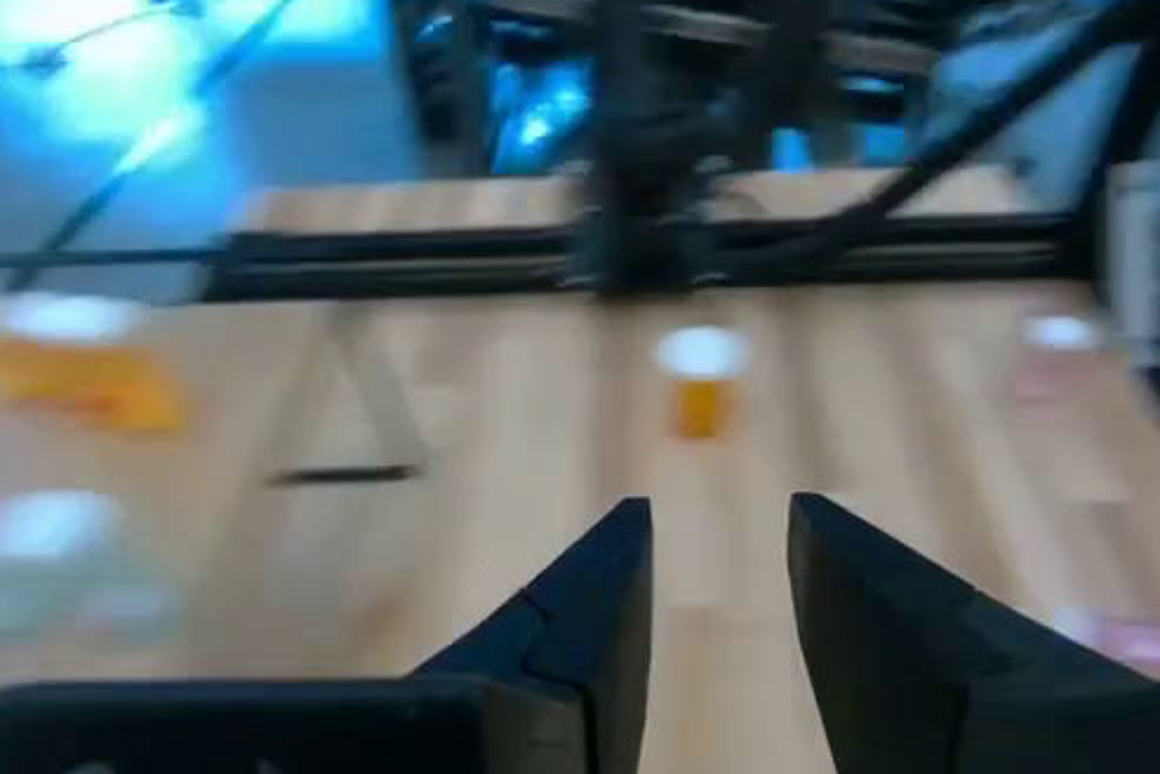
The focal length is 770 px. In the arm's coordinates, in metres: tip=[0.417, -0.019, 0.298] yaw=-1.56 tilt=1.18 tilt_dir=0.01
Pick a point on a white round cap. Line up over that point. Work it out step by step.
White round cap: pixel (52, 523)
Where the gripper would land: below the picture
Offset right in the picture ≈ -0.194 m
Offset up in the picture ≈ 0.078 m
Picture right, in the arm's axes = (cos(yaw), sin(yaw)) = (cos(-1.56), sin(-1.56)) = (0.011, -1.000)
Picture up, in the arm's axes = (-sin(yaw), cos(yaw)) = (1.000, 0.011)
Move = offset right × picture right + offset up × picture up = -0.194 × (0.011, -1.000) + 0.078 × (1.000, 0.011) = (0.076, 0.195) m
Target = tip + move = (0.417, -0.019) + (0.076, 0.195) = (0.493, 0.176) m
Distance to move = √(0.076² + 0.195²) = 0.209 m
Lined up to begin with (within 0.02 m)? 0.209 ≥ 0.02, so no
